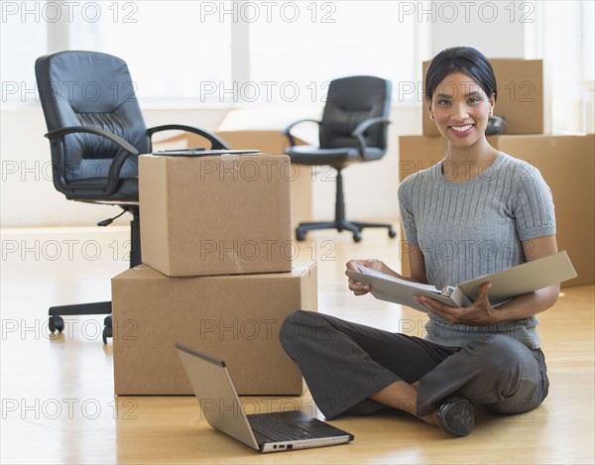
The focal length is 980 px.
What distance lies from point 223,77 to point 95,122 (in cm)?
327

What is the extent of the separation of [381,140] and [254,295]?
3332 millimetres

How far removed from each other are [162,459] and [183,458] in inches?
1.8

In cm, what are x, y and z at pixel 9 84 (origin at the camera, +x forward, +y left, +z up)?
(653, 191, 98)

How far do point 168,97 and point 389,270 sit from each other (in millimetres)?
4695

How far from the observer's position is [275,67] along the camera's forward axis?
6824 mm

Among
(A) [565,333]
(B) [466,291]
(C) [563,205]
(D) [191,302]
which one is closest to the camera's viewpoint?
(B) [466,291]

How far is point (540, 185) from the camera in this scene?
2.17m

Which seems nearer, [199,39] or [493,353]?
[493,353]

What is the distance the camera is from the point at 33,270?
15.9ft

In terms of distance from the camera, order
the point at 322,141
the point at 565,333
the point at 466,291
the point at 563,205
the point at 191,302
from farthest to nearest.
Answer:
the point at 322,141 > the point at 563,205 > the point at 565,333 > the point at 191,302 > the point at 466,291

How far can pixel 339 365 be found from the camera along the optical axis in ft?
7.32

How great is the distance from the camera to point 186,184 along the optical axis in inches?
95.8

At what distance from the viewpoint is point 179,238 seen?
8.02 ft

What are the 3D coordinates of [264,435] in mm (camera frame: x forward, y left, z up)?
(2090, 71, -432)

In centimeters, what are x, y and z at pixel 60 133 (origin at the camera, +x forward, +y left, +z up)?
(331, 80, 33)

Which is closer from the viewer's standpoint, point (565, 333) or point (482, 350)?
point (482, 350)

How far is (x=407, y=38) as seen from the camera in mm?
6891

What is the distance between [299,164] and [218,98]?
4.76ft

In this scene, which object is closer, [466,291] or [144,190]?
[466,291]

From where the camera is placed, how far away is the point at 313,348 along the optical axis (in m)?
2.28

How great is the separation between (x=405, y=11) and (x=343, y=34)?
1.50 feet

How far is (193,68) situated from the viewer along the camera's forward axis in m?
6.78
